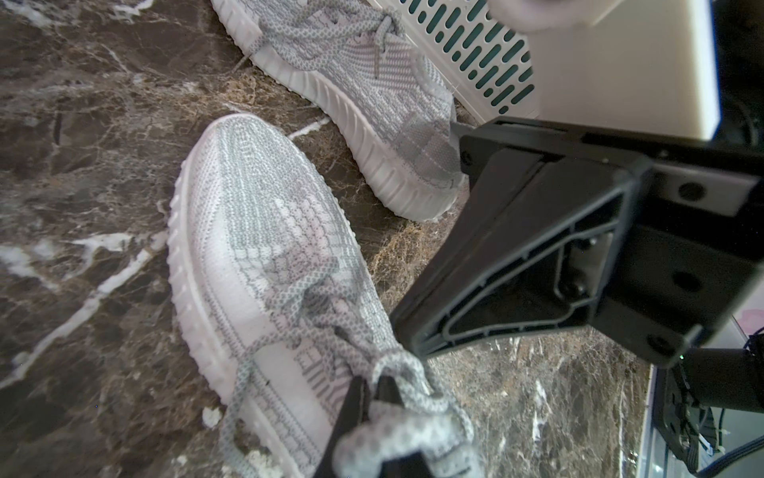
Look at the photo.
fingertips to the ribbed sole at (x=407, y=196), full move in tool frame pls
Right by 24 mm, up by 28 mm, forward by 116 mm.
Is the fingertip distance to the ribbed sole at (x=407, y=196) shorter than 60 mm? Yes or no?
No.
